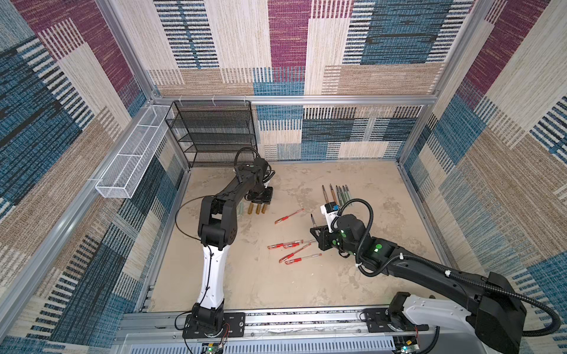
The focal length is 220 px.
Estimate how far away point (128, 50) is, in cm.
78.5
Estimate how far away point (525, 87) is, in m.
0.606
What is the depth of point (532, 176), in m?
0.599
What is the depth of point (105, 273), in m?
0.705
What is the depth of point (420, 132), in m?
1.085
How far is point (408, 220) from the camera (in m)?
0.996
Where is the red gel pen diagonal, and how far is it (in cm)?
(290, 255), 90.2 cm
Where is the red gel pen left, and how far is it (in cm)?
(284, 246), 92.1 cm
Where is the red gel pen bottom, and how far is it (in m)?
(293, 260), 0.887 m
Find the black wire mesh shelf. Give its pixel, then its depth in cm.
(223, 132), 111.4 cm
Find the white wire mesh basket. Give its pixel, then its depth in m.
(119, 178), 0.713 m
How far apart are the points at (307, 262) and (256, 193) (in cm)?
33.9
